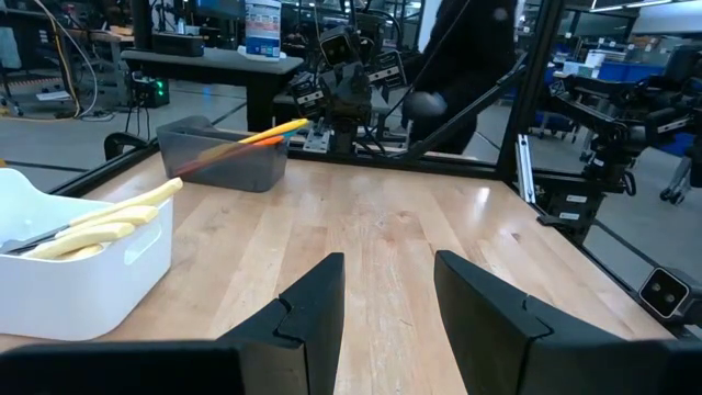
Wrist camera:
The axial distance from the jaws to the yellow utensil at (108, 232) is 13.1 centimetres.
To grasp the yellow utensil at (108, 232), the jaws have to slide left.
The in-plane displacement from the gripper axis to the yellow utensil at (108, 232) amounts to 18.6 centimetres to the left and 5.1 centimetres down.
